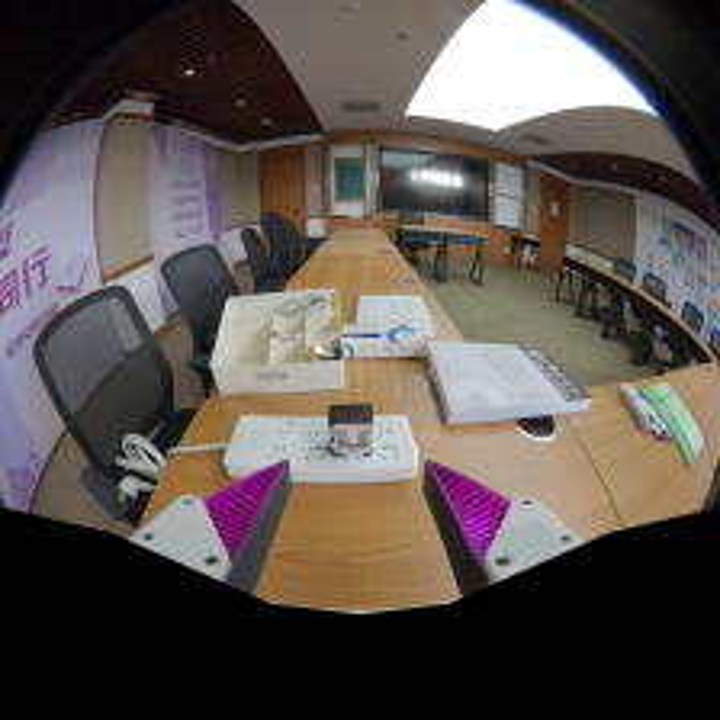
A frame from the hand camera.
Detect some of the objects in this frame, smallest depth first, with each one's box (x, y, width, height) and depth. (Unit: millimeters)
white power strip: [482, 498, 103, 84], 68 mm
white cable: [116, 434, 51, 45], 271 mm
white power strip: [222, 415, 196, 70], 304 mm
thick white book: [428, 341, 163, 83], 418 mm
white storage box: [209, 289, 135, 106], 483 mm
black mesh chair: [161, 244, 80, 151], 1072 mm
black mesh chair: [241, 228, 45, 64], 1737 mm
black mesh chair: [260, 212, 45, 68], 2270 mm
black mesh chair: [283, 219, 42, 41], 2798 mm
black mesh chair: [399, 212, 32, 58], 3986 mm
large black screen: [379, 148, 110, 71], 4497 mm

